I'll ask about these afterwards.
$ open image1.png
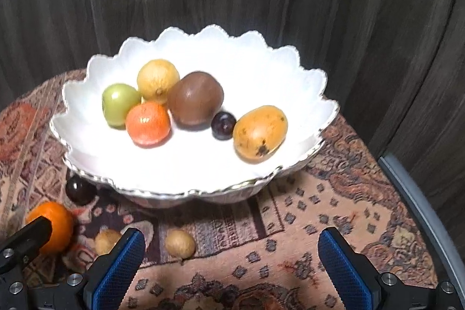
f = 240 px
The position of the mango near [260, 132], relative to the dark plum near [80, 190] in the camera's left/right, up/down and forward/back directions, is 16.4 centimeters to the right, 5.1 centimeters up and 2.1 centimeters forward.
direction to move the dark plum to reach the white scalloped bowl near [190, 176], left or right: right
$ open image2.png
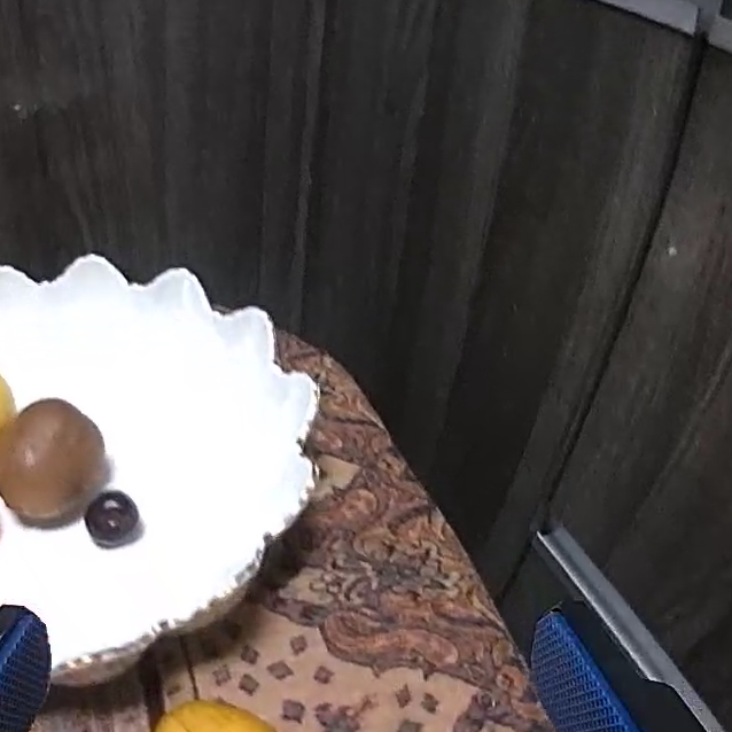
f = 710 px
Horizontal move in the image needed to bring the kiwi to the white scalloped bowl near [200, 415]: right.
